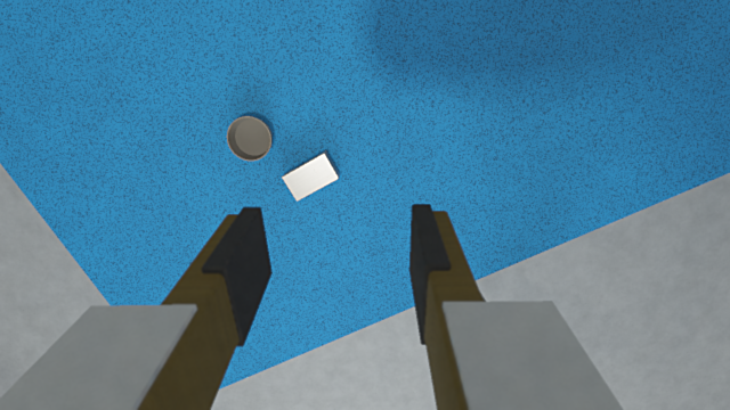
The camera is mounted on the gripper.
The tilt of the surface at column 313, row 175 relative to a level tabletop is 0 deg.
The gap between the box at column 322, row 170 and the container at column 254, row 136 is 3 cm.
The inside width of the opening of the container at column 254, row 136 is 5 cm.
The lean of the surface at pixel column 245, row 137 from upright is 90 deg.
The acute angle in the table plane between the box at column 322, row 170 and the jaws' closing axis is 28 deg.
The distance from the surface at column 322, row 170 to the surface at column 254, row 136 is 9 cm.
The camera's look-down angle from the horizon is 74 deg.
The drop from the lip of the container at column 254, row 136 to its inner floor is 2 cm.
